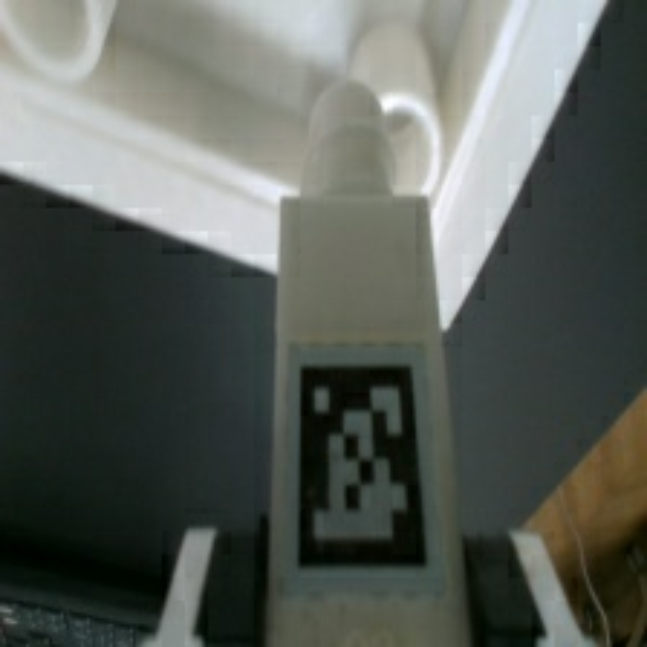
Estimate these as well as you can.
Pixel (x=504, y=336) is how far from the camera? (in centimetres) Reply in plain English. Pixel (x=504, y=336) appears at a camera distance of 24.8 centimetres.
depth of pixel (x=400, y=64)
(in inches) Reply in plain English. Along the camera's viewing axis, pixel (x=400, y=64) is 6.2 inches out.
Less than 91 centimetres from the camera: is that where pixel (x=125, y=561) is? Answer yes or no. Yes.
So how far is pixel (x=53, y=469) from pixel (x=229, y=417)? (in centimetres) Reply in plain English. The distance of pixel (x=53, y=469) from pixel (x=229, y=417) is about 13.4 centimetres.
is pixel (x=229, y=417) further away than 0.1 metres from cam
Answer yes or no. Yes.
